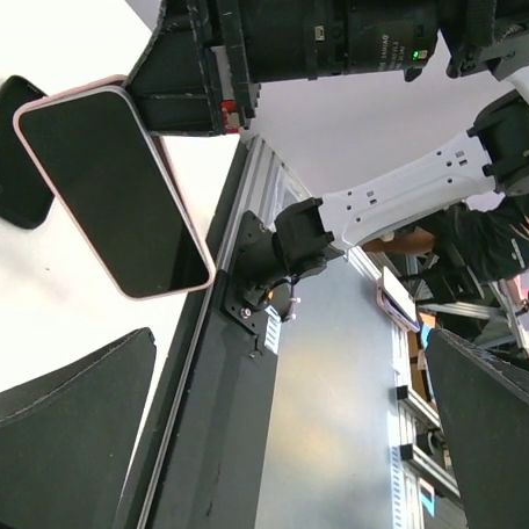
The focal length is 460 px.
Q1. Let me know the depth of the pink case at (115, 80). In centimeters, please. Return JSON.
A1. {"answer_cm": 27.4}

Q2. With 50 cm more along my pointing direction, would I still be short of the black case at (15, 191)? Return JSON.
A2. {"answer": false}

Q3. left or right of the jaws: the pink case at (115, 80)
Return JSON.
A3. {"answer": "left"}

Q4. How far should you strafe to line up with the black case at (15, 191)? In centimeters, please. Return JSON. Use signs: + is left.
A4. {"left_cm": 24.2}

